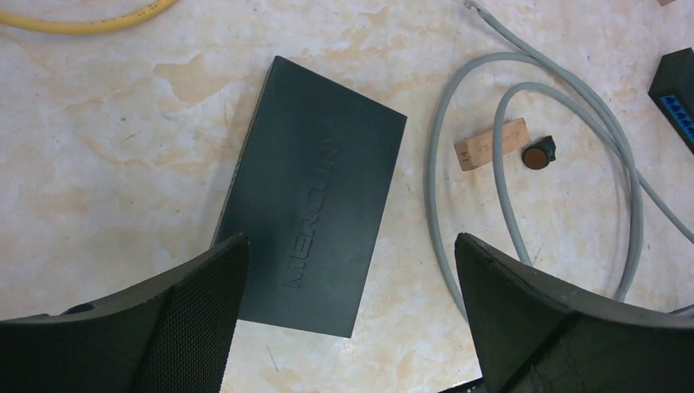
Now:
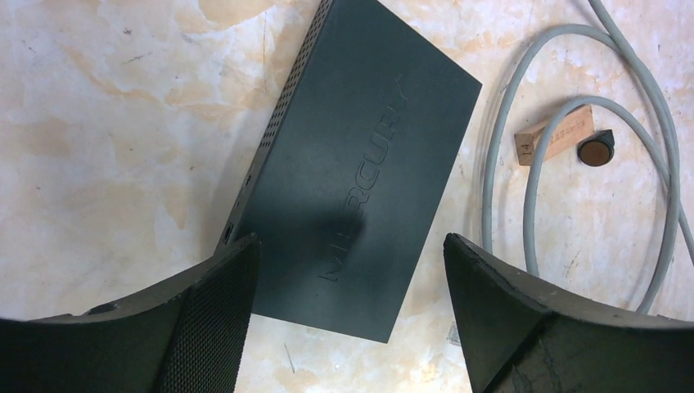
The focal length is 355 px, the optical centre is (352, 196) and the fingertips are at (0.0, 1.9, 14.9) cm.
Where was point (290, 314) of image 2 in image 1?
[264, 317]
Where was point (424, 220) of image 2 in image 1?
[370, 232]
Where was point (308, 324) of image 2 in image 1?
[280, 325]
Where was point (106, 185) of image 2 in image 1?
[115, 231]
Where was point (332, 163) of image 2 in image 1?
[283, 194]
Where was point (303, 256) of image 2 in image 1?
[268, 269]
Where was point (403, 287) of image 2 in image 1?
[359, 291]
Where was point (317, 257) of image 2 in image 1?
[280, 269]
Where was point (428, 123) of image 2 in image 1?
[362, 153]
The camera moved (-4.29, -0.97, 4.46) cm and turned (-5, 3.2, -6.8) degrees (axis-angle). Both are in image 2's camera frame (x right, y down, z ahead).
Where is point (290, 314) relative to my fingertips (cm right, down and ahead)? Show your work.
Match in image 1: (264, 317)
Lens distortion: small
Corrected for the turn = (264, 317) rotated by (5, -3.2, 6.8) degrees = (233, 273)
Shift in x = 233 - 290 = -57 px
Pixels from centre = 233 - 352 = -119 px
Depth = (focal length · move right - pixels from centre · move ahead) / shift = (355 · (-4.29) - (-119) · 4.46) / (-57) = (-1522.95 - (-530.74)) / (-57) = -992.21 / (-57) = 17.4 cm
Right of the camera = (x - centre x) · depth / focal length = (290 - 352) · 17.4 / 355 = -3.0 cm
Down from the camera = (y - centre y) · depth / focal length = (314 - 196) · 17.4 / 355 = 5.8 cm
From the fingertips = (right, down, depth) - fingertips = (-3.0, 5.8, 17.4) - (0.0, 1.9, 14.9) = (-3.0, 3.9, 2.5) cm
Between the fingers? no
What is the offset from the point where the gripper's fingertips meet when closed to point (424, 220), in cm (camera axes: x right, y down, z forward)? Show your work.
Match in image 1: (370, 232)
Lens distortion: small
Corrected for the turn = (370, 232) rotated by (5, -3.2, 6.8) degrees = (348, 202)
Shift in x = 348 - 424 = -76 px
Pixels from centre = 348 - 352 = -4 px
Depth = (focal length · move right - pixels from centre · move ahead) / shift = (355 · (-4.29) - (-4) · 4.46) / (-76) = (-1522.95 - (-17.84)) / (-76) = -1505.11 / (-76) = 19.8 cm
Right of the camera = (x - centre x) · depth / focal length = (424 - 352) · 19.8 / 355 = 4.0 cm
Down from the camera = (y - centre y) · depth / focal length = (220 - 196) · 19.8 / 355 = 1.3 cm
From the fingertips = (right, down, depth) - fingertips = (4.0, 1.3, 19.8) - (0.0, 1.9, 14.9) = (4.0, -0.6, 4.9) cm
Between the fingers? no
